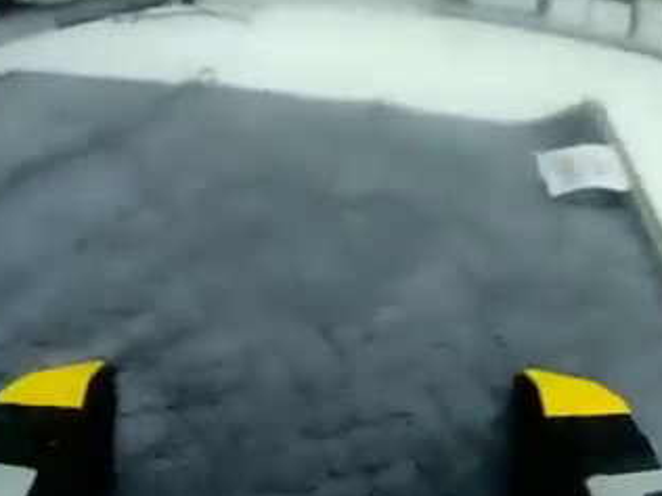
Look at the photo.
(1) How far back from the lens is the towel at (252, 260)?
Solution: 170 mm
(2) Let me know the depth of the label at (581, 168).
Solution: 207 mm
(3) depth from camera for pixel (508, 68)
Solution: 502 mm
